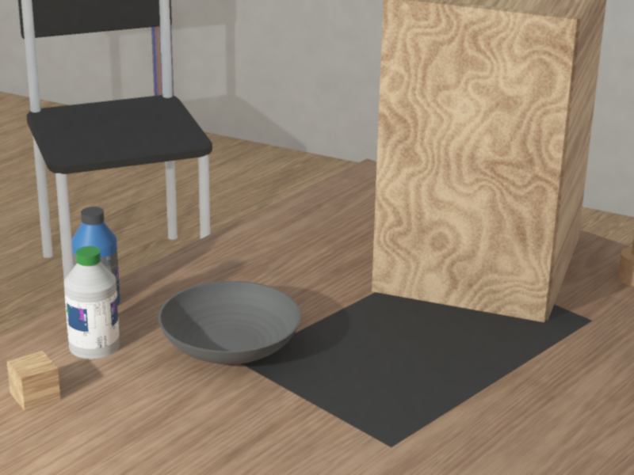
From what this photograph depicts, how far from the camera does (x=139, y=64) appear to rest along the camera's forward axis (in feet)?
15.847

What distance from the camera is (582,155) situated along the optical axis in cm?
187.6

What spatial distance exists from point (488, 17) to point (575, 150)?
0.832 ft

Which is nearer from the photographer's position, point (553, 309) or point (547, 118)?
point (547, 118)

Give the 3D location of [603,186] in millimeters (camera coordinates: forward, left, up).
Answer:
(4249, -914, 163)

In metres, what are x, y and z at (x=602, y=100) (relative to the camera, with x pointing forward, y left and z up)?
(4.133, -0.887, 0.427)

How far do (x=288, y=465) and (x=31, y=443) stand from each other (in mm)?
298

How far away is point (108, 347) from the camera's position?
66.77 inches

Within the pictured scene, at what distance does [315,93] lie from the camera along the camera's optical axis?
4.563 m

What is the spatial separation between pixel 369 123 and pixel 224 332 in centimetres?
283.3

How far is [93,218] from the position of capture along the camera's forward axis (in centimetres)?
175.1

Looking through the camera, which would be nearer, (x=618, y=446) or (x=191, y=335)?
(x=618, y=446)

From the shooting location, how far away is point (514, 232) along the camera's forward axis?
1.751 metres

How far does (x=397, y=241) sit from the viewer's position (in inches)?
71.48

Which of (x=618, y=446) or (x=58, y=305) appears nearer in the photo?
(x=618, y=446)

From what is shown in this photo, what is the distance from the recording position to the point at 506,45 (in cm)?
164.7

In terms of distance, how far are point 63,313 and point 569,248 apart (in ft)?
2.367
